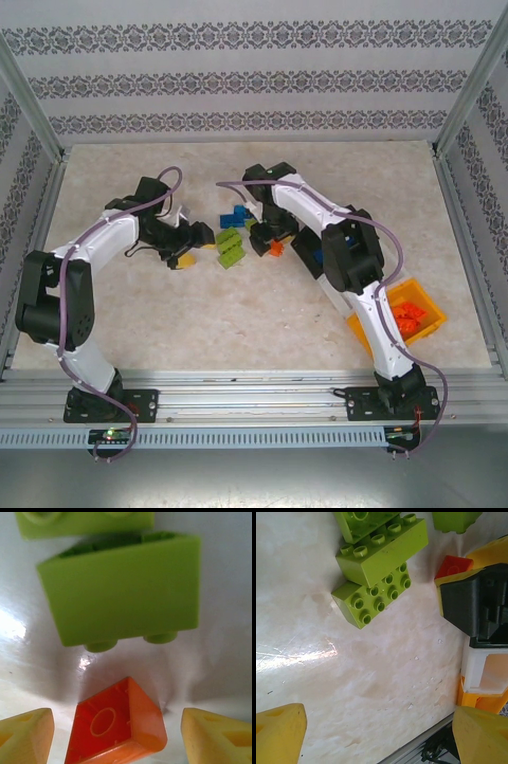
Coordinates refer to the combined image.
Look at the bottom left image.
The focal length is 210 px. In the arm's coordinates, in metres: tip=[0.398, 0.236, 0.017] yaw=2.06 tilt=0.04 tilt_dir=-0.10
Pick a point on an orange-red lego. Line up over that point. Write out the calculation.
Orange-red lego: pixel (116, 727)
Spot straight below the gripper: (118, 718)
Error right in the image ≈ 0.000 m
Error up in the image ≈ 0.009 m (measured in the arm's xy plane; from this camera angle, the point appears below the landing spot)
Image right, in the arm's axes = (cos(yaw), sin(yaw)) = (cos(2.06), sin(2.06)) = (-0.470, 0.883)
Image up, in the arm's axes = (-sin(yaw), cos(yaw)) = (-0.883, -0.470)
Move = error right × image right + error up × image up = 0.000 × (-0.470, 0.883) + 0.009 × (-0.883, -0.470) = (-0.008, -0.004) m
New position = tip + move = (0.398, 0.236) + (-0.008, -0.004) = (0.390, 0.232) m
Length of the move = √((-0.008)² + (-0.004)²) = 0.009 m
Lined up to begin with (within 0.02 m)? 0.009 < 0.02, so yes
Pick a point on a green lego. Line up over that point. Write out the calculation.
Green lego: pixel (122, 596)
Spot straight below the gripper: (118, 718)
Error right in the image ≈ 0.002 m
Error up in the image ≈ 0.063 m
Image right, in the arm's axes = (cos(yaw), sin(yaw)) = (cos(2.06), sin(2.06)) = (-0.470, 0.883)
Image up, in the arm's axes = (-sin(yaw), cos(yaw)) = (-0.883, -0.470)
Move = error right × image right + error up × image up = 0.002 × (-0.470, 0.883) + 0.063 × (-0.883, -0.470) = (-0.057, -0.028) m
New position = tip + move = (0.398, 0.236) + (-0.057, -0.028) = (0.341, 0.208) m
Length of the move = √((-0.057)² + (-0.028)²) = 0.064 m
Lined up to begin with (within 0.02 m)? 0.064 ≥ 0.02, so no
